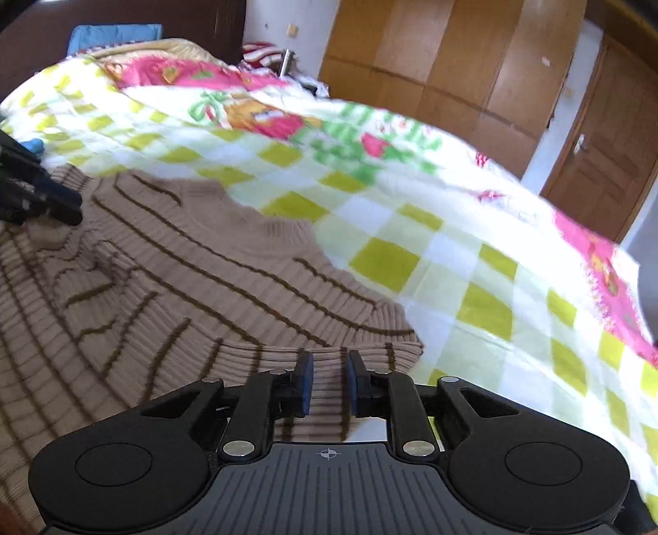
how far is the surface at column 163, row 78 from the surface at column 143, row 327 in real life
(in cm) 92.6
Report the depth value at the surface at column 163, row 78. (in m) 0.687
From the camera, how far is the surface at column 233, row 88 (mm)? 843
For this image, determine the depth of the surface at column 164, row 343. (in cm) 18.0
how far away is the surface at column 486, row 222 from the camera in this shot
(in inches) 15.0
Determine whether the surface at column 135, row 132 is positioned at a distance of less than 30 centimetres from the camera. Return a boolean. False
